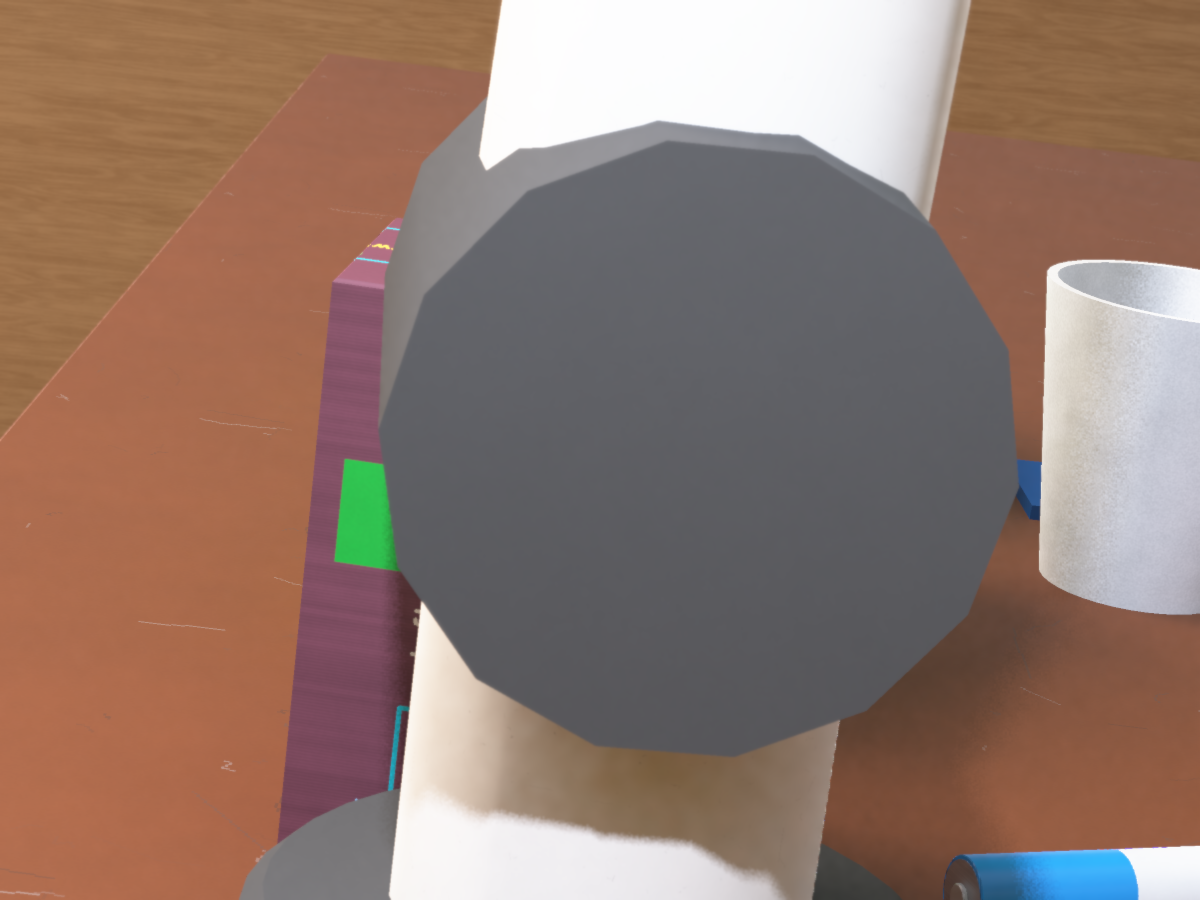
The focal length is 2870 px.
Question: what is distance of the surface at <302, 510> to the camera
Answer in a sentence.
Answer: That's 84.1 cm.

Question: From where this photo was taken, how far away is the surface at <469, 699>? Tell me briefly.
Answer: Depth: 48.1 cm.

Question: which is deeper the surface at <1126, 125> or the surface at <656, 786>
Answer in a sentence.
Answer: The more distant is the surface at <1126, 125>.

